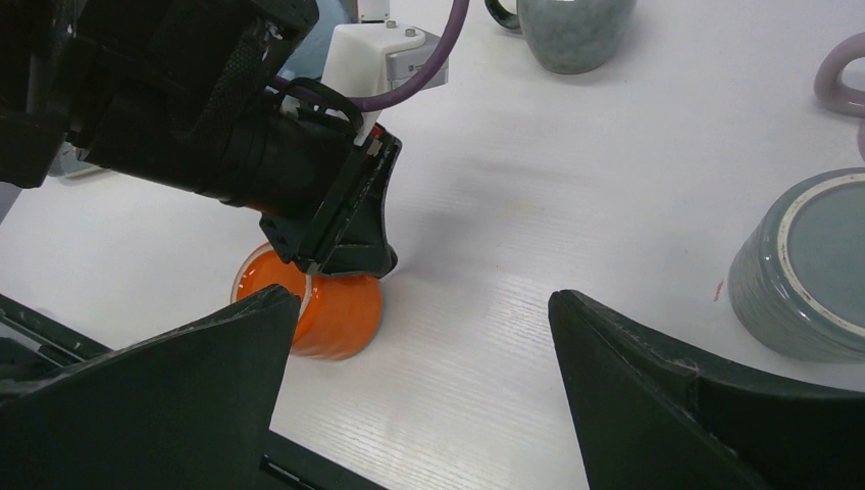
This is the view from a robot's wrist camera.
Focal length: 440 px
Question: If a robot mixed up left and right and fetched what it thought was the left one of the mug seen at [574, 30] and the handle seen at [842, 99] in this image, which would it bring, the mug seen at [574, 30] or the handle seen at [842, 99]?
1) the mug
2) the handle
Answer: 2)

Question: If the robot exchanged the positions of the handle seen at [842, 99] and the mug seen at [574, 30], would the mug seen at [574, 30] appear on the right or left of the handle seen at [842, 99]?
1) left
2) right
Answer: 2)

